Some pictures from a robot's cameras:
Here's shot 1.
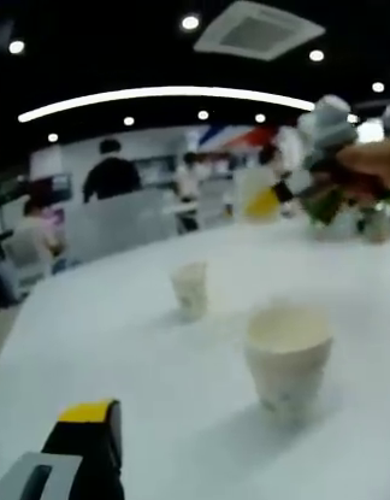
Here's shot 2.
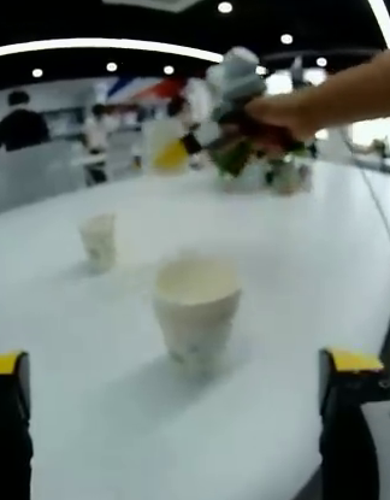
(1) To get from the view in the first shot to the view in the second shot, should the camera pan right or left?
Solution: right
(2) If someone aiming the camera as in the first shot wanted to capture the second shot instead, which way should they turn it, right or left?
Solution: right
